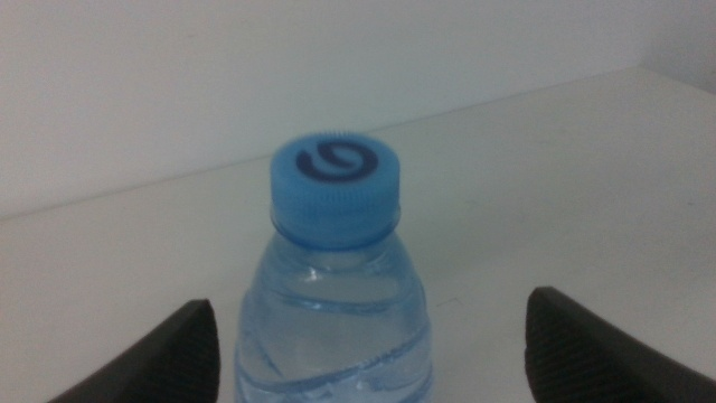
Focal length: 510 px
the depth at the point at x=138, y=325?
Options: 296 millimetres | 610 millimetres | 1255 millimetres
296 millimetres
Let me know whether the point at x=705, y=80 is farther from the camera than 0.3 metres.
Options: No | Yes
Yes
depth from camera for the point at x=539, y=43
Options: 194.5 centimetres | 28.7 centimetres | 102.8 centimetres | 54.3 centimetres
54.3 centimetres
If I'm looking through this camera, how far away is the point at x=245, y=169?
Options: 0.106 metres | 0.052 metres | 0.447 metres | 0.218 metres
0.447 metres
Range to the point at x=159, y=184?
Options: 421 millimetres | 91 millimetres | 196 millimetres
421 millimetres
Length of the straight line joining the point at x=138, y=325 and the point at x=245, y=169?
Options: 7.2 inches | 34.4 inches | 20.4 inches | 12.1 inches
7.2 inches
